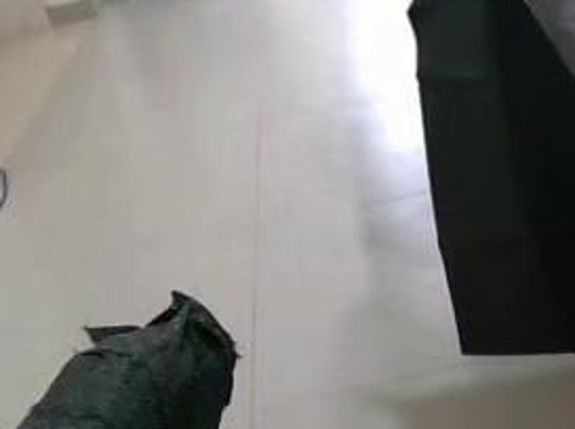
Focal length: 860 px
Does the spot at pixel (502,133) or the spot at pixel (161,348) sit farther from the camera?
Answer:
The spot at pixel (502,133)
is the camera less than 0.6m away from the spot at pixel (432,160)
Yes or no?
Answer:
No
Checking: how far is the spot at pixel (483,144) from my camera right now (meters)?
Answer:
0.853m
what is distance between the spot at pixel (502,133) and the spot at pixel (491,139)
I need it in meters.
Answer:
0.013m
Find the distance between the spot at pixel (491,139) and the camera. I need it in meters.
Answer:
0.847m
